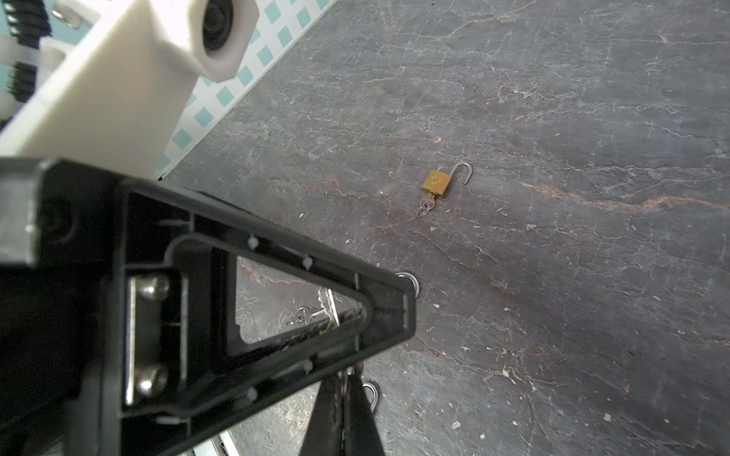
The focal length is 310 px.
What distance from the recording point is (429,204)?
347 millimetres

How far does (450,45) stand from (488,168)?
0.695ft

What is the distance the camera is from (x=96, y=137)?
0.275 feet

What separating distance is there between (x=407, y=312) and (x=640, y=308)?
26.0 centimetres

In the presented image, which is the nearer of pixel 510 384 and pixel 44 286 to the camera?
pixel 44 286

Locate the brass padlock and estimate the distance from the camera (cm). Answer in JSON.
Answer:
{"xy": [437, 181], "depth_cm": 34.5}

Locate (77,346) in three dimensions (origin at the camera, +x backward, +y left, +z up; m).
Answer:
(-0.066, 0.065, -0.025)

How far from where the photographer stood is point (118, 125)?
0.290 feet

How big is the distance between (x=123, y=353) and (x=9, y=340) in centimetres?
1.9

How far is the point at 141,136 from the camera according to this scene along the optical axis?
9.8cm

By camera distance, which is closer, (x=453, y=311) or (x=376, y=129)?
(x=453, y=311)

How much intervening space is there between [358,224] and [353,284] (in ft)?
0.92

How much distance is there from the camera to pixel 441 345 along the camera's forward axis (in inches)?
11.08

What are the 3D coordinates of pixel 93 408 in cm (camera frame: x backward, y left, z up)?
(-6.5, 6.0, -3.7)

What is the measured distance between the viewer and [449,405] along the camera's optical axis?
26.0 centimetres

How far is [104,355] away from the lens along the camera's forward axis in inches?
2.59

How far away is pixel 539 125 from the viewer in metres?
0.35

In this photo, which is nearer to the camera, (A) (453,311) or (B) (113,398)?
(B) (113,398)
